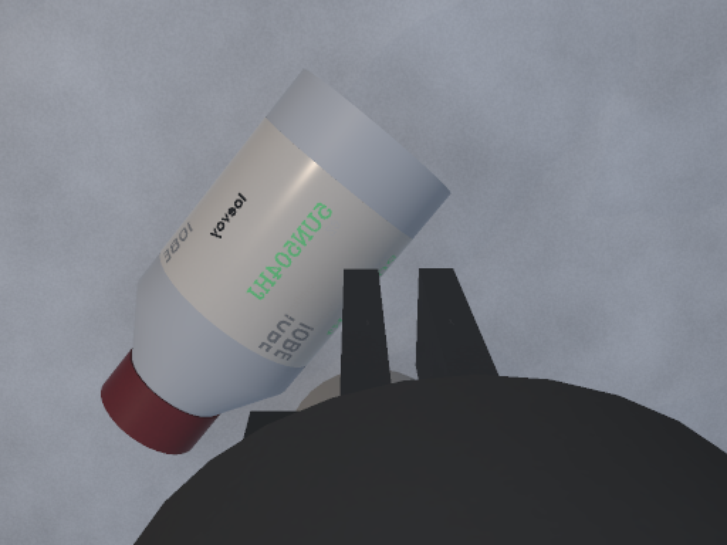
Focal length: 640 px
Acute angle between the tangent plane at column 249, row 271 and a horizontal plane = 6°
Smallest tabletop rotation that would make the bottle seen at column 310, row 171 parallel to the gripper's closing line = 50°
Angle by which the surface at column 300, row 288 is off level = 21°
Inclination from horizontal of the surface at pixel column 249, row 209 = 29°
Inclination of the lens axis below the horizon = 80°
